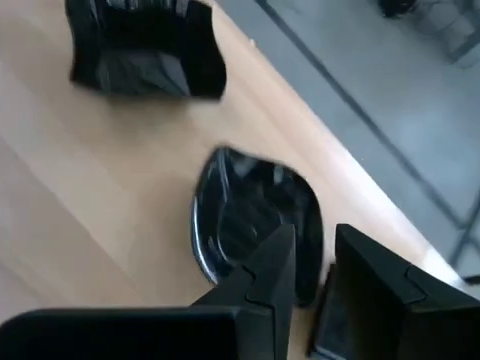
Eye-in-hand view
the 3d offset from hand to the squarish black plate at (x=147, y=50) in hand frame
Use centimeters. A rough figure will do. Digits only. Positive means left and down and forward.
[10, -6, 12]
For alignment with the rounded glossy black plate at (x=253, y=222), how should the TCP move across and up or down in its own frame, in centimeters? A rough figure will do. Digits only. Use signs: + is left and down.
[3, 4]
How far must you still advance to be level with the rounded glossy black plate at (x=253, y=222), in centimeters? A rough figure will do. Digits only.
8
